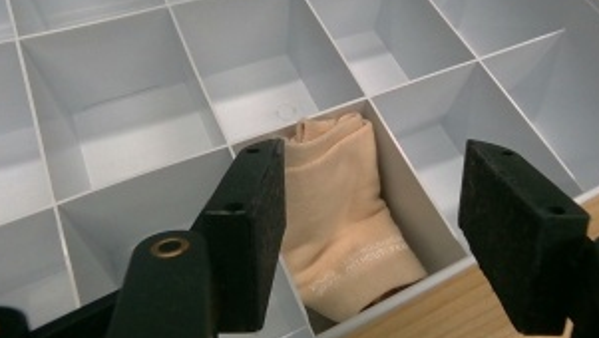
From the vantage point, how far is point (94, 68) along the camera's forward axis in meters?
0.210

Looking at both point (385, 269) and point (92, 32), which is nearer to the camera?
point (385, 269)

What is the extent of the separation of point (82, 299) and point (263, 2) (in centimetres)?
15.4

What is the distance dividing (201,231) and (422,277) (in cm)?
12.0

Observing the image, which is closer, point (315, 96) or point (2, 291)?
point (2, 291)

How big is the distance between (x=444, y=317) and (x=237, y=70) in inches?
6.71

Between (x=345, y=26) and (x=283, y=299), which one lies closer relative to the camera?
(x=283, y=299)

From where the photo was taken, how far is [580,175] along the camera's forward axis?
21.5 centimetres

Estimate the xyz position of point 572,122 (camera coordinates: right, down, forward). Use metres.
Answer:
(0.149, -0.025, 0.224)

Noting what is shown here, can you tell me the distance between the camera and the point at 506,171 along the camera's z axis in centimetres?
8.2

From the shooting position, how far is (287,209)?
0.164 metres

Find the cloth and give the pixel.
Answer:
(343,213)

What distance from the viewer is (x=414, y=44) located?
0.238m

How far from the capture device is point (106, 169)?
0.712 ft

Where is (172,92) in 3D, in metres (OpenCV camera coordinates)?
(-0.069, -0.042, 0.240)

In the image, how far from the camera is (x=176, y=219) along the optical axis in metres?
0.200

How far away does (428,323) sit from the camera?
0.196 m

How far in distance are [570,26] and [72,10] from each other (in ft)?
0.907
